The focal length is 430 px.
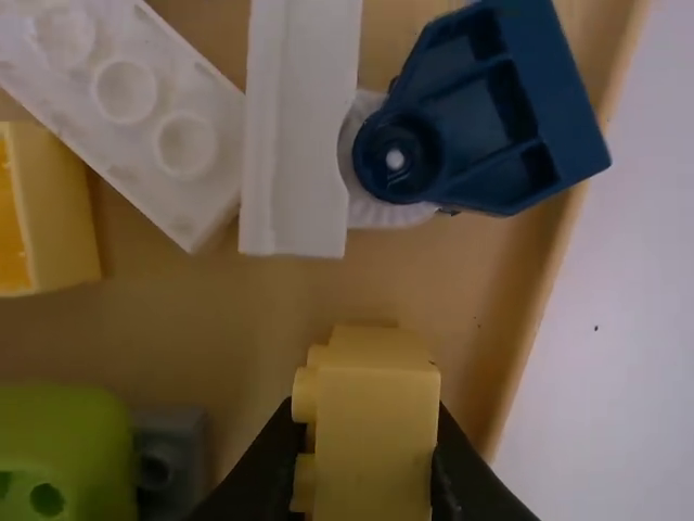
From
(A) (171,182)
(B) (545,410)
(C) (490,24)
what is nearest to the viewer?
(C) (490,24)

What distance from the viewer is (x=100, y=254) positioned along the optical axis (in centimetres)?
10.2

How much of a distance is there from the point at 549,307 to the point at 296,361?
64 millimetres

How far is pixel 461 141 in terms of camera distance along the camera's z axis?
2.64 inches

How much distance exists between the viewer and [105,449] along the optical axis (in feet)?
0.287

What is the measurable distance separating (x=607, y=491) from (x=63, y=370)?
145 millimetres

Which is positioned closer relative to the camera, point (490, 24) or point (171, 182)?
point (490, 24)

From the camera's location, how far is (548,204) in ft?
0.317

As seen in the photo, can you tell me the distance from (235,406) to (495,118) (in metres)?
0.088

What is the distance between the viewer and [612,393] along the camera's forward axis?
10.7 cm

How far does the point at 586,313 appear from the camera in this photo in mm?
105

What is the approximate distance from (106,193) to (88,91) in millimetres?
25

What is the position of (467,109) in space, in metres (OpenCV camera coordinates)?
(0.018, -0.025, 0.067)

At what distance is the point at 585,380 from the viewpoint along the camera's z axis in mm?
107

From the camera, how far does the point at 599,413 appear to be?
108 mm

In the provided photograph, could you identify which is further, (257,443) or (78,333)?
(78,333)

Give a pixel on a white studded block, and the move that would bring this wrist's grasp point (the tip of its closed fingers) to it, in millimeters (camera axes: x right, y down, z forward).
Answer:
[124,104], offset (-48, -67, -10)

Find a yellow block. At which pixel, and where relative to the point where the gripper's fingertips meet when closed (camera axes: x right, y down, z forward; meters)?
(373, 423), offset (0.002, -0.010, -0.030)

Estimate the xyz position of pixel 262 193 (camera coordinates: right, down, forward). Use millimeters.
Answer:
(-13, -10, 61)
